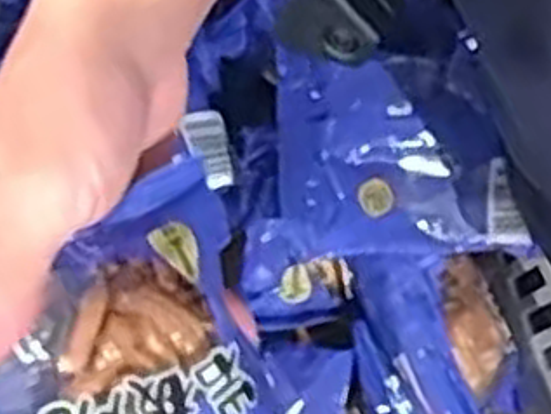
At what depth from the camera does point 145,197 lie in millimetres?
353

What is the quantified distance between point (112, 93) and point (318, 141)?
0.144m

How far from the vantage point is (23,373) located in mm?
318

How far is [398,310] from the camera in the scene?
45.6cm

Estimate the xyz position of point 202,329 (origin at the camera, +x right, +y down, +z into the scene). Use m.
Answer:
(-0.020, 0.034, 0.334)

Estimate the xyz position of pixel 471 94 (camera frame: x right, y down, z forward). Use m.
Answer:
(0.075, -0.043, 0.459)

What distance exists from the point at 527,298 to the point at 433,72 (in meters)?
0.102

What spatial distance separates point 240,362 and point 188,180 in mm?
58

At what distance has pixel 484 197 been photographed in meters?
0.459

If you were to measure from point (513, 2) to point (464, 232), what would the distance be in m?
0.106

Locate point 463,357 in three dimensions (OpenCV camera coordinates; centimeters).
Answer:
(7.2, 5.8, 46.5)

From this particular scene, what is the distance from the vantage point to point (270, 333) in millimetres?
486

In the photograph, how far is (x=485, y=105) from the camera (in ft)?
1.504

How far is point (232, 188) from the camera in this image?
49.1 cm

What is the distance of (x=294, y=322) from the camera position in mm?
488

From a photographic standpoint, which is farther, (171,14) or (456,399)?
(456,399)

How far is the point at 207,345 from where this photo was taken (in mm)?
334

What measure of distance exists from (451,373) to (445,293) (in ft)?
0.113

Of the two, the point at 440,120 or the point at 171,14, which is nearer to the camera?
the point at 171,14
